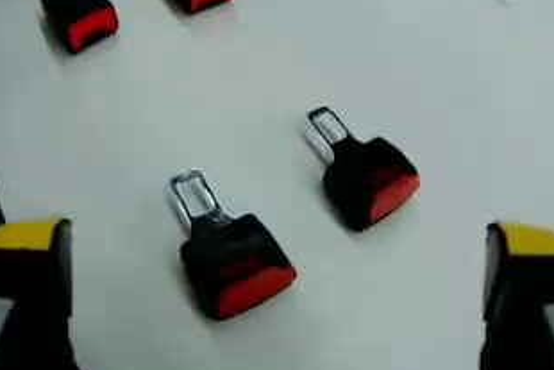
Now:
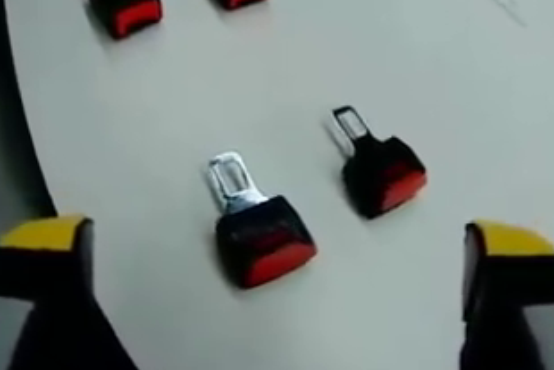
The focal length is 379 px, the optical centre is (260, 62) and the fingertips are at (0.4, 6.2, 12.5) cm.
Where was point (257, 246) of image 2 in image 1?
[228, 273]
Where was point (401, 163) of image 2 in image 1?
[389, 167]
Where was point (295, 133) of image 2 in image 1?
[267, 141]
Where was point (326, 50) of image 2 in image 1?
[296, 51]
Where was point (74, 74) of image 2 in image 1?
[30, 93]
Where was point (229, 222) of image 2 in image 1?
[195, 247]
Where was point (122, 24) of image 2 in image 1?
[76, 37]
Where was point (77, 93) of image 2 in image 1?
[31, 110]
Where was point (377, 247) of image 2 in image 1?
[368, 262]
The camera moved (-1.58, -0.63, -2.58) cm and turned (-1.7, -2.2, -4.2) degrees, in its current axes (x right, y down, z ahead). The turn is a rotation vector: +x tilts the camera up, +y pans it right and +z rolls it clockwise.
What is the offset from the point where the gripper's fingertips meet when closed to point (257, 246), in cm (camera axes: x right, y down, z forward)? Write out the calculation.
In image 1: (228, 273)
Lens distortion: too large to triangulate
Estimated depth ≈ 19.5 cm
Right of the camera ≈ -0.1 cm
Down from the camera ≈ 10.3 cm
From the fingertips = (right, down, depth) - fingertips = (-0.1, 10.3, 19.5) - (0.4, 6.2, 12.5) = (-0.5, 4.1, 7.0) cm
Between the fingers? no
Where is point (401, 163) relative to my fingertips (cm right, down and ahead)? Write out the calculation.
In image 1: (389, 167)
Lens distortion: too large to triangulate
Estimated depth ≈ 24.0 cm
Right of the camera ≈ 9.6 cm
Down from the camera ≈ 6.9 cm
From the fingertips = (right, down, depth) - fingertips = (9.6, 6.9, 24.0) - (0.4, 6.2, 12.5) = (9.2, 0.7, 11.5) cm
Between the fingers? no
